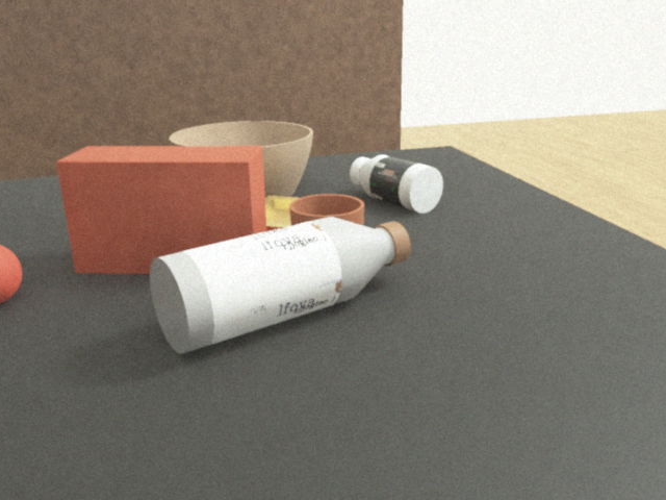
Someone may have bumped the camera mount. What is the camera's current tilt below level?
approximately 21 deg
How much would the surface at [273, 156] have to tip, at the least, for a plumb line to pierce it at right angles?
approximately 79 deg
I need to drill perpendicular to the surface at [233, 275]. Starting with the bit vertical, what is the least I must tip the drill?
approximately 50 deg
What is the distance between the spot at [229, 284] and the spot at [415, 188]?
approximately 11.2 inches
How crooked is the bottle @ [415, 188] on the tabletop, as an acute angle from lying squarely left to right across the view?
approximately 52 deg
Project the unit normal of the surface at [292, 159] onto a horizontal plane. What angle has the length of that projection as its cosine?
approximately 15 deg
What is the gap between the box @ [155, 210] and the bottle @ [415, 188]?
approximately 5.9 inches
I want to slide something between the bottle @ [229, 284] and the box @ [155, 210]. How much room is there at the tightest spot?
approximately 1.5 inches
